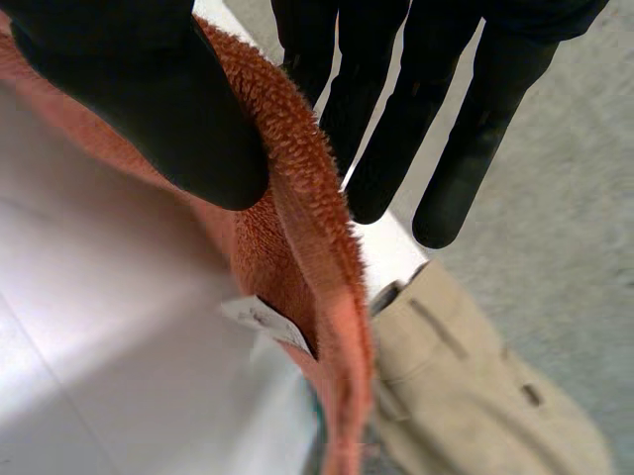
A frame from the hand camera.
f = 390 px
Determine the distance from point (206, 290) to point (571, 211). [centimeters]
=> 50.3
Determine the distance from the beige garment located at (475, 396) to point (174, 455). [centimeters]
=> 18.2
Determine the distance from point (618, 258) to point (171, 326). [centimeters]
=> 57.2
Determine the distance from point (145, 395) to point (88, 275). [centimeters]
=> 8.1
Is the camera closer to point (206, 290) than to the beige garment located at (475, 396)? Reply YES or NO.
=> NO
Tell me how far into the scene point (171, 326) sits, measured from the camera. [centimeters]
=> 26.0
